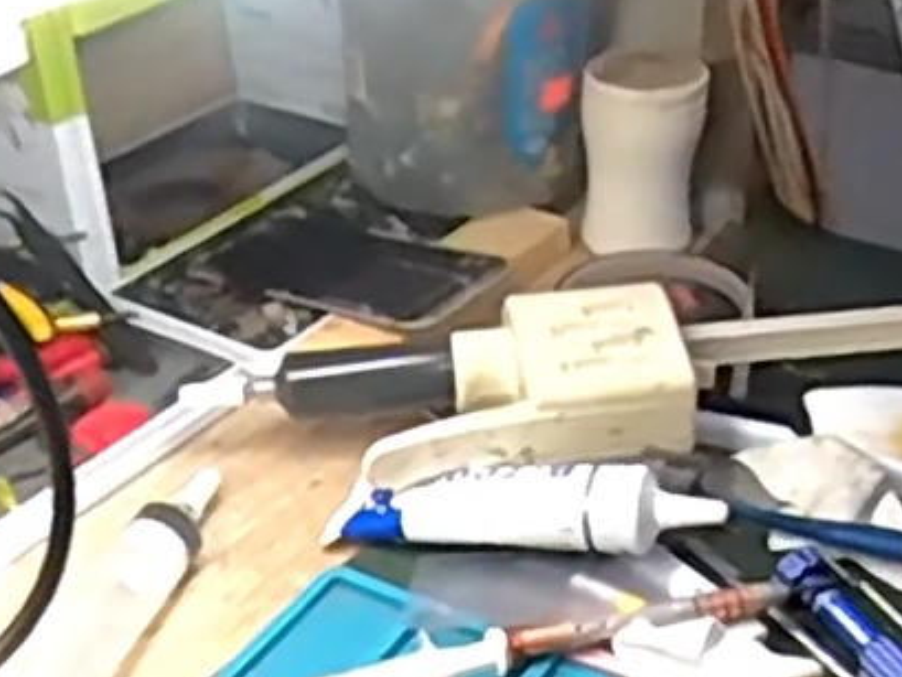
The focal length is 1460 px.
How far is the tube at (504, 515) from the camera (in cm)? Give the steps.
Edge pixels: (341, 510), (727, 510)
Actual span ≈ 13.2 cm
Apparent span = 727 - 341 = 386 px
Depth = focal length * actual span / apparent span = 1460 * 13.2 / 386 = 49.9 cm
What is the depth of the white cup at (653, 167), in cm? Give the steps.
Edge pixels: (644, 52), (644, 253)
Actual span ≈ 9.1 cm
Apparent span = 253 - 52 = 201 px
Depth = focal length * actual span / apparent span = 1460 * 9.1 / 201 = 66.1 cm
